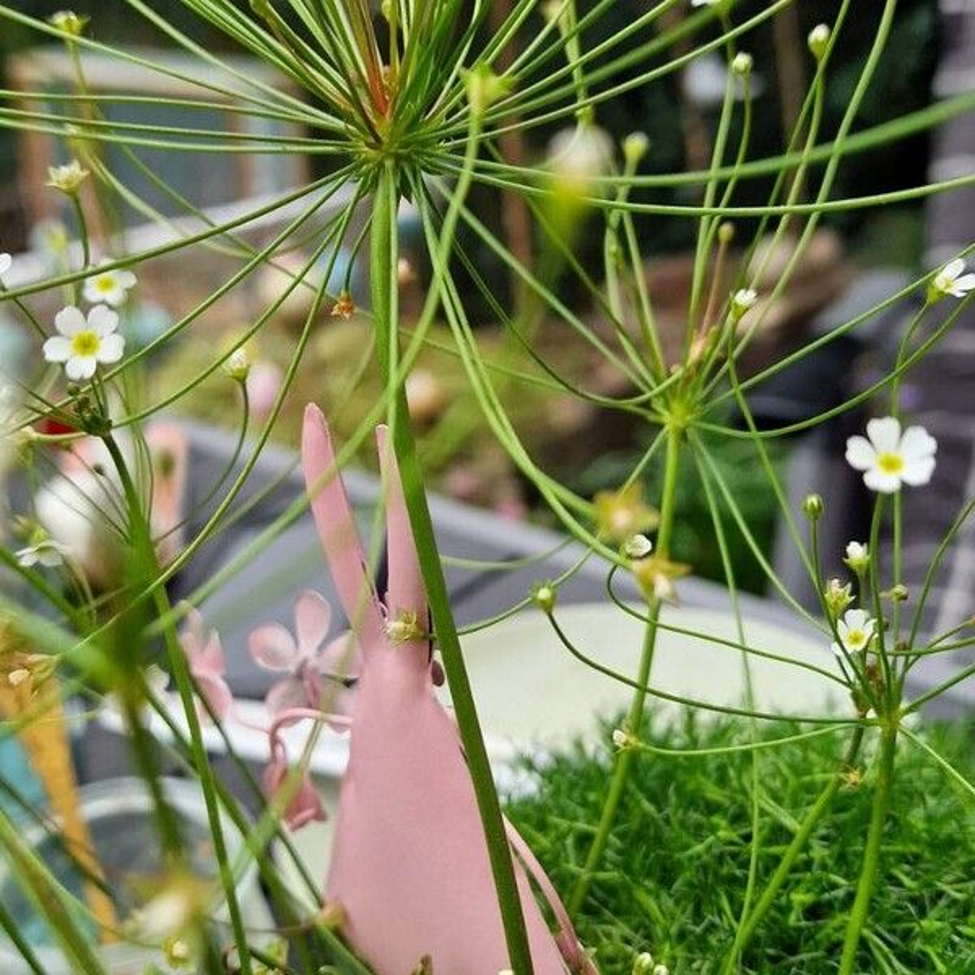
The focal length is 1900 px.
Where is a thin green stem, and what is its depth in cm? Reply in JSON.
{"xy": [429, 558], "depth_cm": 15.5}
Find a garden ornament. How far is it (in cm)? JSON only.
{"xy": [410, 772], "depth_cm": 17.7}
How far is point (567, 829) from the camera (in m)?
0.211
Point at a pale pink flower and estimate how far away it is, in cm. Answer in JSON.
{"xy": [306, 660], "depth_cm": 19.3}
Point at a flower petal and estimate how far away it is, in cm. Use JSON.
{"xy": [311, 623], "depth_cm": 19.2}
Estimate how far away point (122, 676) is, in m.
0.128
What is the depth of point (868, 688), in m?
0.164
